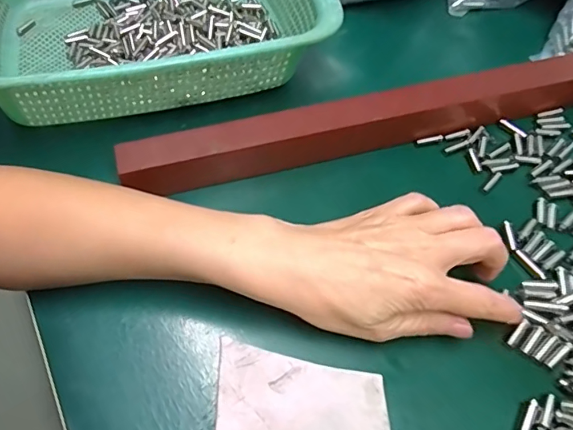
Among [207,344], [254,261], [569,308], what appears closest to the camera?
[254,261]

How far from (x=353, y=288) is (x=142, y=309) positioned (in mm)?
127

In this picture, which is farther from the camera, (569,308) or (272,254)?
(569,308)

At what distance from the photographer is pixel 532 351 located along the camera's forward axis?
0.29m

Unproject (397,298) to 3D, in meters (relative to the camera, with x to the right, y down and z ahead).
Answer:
(0.054, 0.041, 0.252)

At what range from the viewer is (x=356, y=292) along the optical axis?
0.823 feet

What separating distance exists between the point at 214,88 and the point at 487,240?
0.692ft

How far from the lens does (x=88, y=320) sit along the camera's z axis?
267 millimetres

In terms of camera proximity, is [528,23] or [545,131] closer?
[545,131]

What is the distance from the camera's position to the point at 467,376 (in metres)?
0.29

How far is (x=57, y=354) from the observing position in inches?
10.04

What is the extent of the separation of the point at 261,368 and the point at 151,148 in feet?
0.50

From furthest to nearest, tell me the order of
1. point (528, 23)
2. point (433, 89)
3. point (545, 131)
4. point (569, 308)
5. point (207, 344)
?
point (528, 23), point (545, 131), point (433, 89), point (569, 308), point (207, 344)

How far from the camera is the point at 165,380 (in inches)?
10.16

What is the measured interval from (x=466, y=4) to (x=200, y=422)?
443mm

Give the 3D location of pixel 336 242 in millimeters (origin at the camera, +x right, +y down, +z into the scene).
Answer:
(25, 14, 261)

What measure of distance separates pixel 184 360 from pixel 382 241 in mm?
131

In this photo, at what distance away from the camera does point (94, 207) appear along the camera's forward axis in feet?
0.80

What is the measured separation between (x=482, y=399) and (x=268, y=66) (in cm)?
25.2

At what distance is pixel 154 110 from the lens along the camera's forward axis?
0.35 meters

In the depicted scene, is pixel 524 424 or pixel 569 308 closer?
pixel 524 424

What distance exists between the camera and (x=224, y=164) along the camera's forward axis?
0.31m

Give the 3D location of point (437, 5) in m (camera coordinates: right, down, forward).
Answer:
(0.155, -0.224, 0.492)
